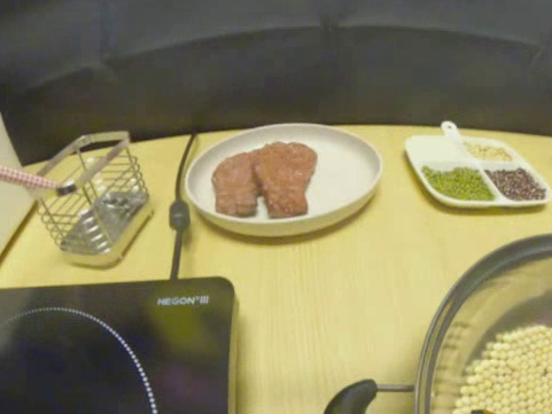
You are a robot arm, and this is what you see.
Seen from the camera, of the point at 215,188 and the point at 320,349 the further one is the point at 215,188.
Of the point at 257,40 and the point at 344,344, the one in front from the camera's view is the point at 344,344.
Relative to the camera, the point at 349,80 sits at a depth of 50.2cm.
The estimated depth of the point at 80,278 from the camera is 34.1cm.
